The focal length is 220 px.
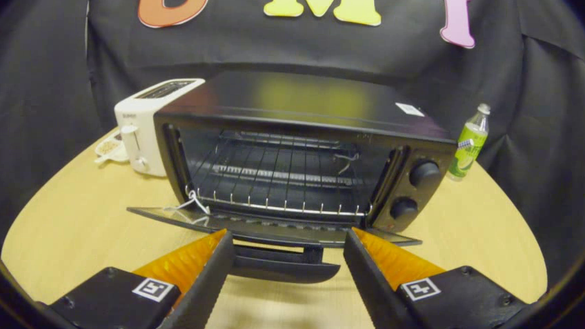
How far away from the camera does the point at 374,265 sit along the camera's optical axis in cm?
10.0

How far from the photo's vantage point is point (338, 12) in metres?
0.511

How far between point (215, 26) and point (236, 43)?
103 mm

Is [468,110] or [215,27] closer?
[215,27]

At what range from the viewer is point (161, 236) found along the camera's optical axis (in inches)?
10.84

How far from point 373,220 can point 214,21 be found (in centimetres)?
72.8

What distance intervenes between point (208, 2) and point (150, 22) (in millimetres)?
228

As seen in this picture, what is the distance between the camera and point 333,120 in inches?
8.92

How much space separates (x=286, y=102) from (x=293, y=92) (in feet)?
0.156

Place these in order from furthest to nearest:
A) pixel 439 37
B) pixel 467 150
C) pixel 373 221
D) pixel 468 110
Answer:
pixel 468 110 → pixel 439 37 → pixel 467 150 → pixel 373 221

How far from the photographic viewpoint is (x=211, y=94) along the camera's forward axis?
0.277 m

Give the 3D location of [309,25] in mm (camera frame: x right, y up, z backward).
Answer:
(52, 475, -541)

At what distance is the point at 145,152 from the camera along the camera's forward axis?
1.124ft

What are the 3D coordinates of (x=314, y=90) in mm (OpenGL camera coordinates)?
(35, 131, -323)

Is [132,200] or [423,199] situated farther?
[132,200]

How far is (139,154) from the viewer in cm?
34.6

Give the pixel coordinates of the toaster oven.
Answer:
[299, 165]

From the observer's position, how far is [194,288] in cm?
7.9
